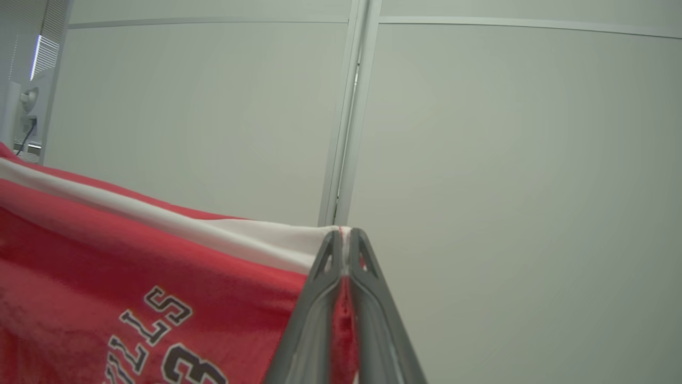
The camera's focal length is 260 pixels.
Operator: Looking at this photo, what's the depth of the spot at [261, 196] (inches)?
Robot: 27.6
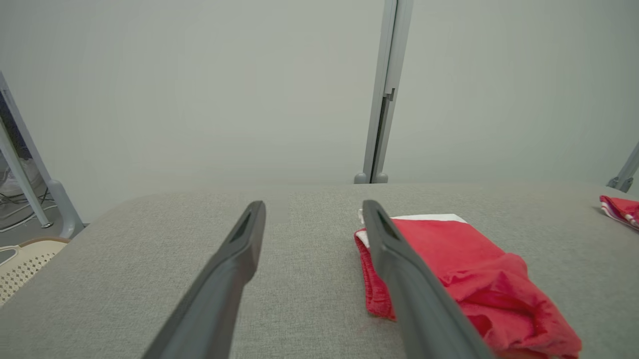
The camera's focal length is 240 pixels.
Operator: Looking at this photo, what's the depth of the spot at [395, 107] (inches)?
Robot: 28.8
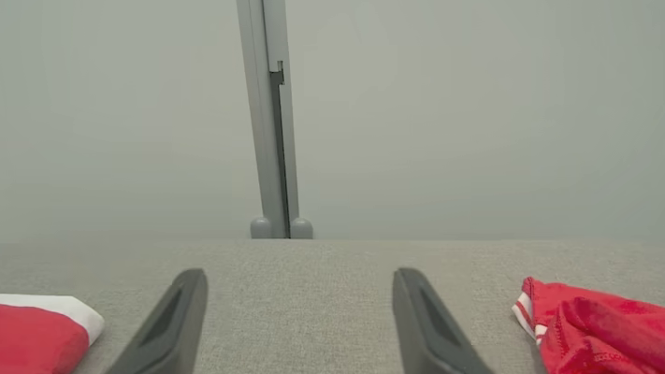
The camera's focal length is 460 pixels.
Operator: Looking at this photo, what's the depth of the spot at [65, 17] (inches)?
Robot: 28.4
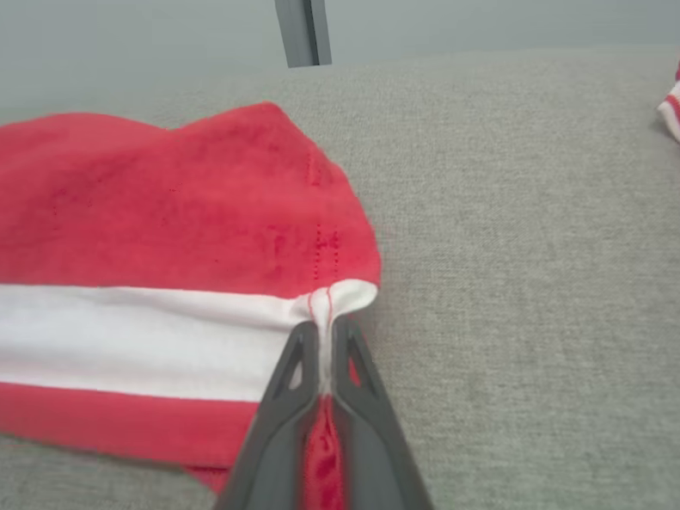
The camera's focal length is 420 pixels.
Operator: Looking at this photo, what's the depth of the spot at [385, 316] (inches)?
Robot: 5.3
